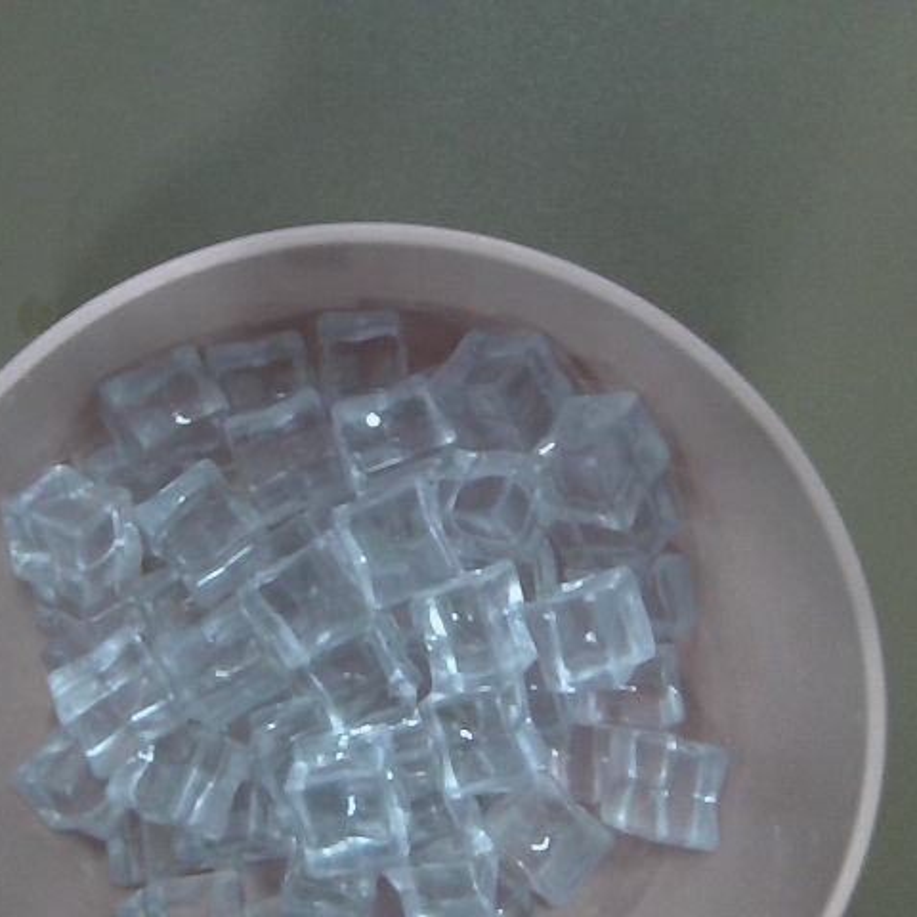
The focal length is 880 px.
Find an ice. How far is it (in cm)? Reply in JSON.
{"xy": [661, 778], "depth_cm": 21.7}
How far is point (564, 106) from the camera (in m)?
0.252
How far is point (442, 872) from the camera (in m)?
0.216
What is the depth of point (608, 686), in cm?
21.4
